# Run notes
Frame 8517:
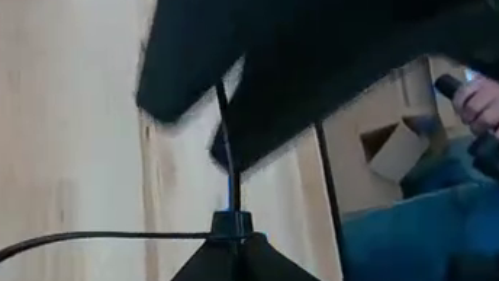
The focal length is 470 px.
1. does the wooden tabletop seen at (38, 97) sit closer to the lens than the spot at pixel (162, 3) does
No.
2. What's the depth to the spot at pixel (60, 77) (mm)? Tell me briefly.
About 199 millimeters from the camera.
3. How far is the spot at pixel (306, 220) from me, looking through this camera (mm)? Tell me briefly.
383 millimeters, roughly.
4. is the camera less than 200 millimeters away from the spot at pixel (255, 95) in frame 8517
Yes.
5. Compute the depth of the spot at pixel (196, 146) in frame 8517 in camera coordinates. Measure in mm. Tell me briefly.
277 millimeters from the camera.
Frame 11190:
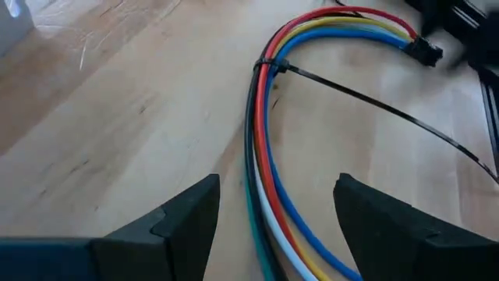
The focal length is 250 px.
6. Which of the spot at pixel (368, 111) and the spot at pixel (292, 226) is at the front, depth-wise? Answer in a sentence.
The spot at pixel (292, 226) is the nearer one.
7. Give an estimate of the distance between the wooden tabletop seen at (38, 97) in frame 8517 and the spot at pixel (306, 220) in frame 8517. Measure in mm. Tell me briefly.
Looks like 251 millimeters.
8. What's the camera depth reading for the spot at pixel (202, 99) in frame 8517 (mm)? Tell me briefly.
Somewhere near 92 millimeters.
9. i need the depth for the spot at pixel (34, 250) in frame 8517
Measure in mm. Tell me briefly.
Maybe 164 millimeters.
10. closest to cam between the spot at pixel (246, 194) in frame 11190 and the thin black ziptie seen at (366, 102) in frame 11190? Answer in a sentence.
Pretty sure it's the spot at pixel (246, 194) in frame 11190.
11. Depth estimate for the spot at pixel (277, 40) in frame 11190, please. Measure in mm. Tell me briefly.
192 millimeters from the camera.
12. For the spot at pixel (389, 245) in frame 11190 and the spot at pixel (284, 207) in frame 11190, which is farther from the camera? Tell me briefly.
Probably the spot at pixel (284, 207) in frame 11190.
